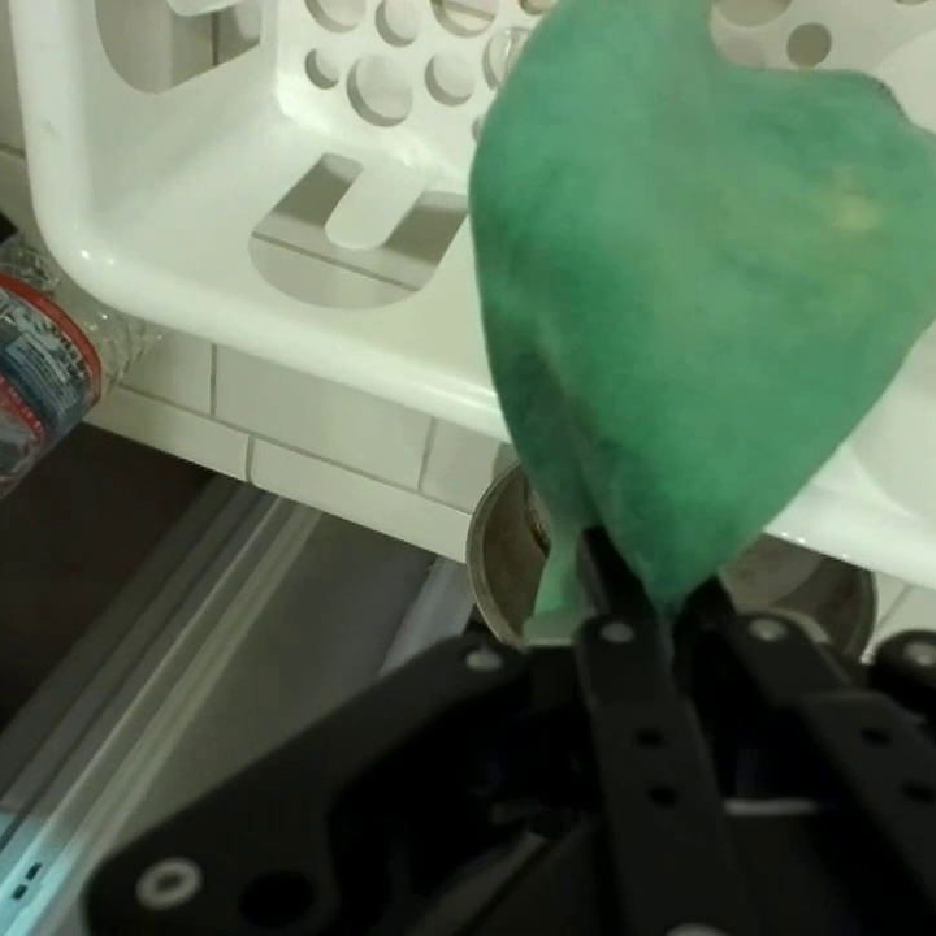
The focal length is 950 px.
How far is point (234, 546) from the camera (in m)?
1.451
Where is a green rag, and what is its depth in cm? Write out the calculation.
Position in the image: (729, 216)
Edge pixels: (471, 181), (842, 441)
Span in pixels = √((842 − 471)² + (441 − 181)²) = 453 px
Actual span ≈ 6.8 cm
Distance from the camera = focal length × actual span / span in pixels = 950 × 6.8 / 453 = 14.3 cm
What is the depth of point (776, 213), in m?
0.141
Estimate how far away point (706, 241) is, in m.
0.139
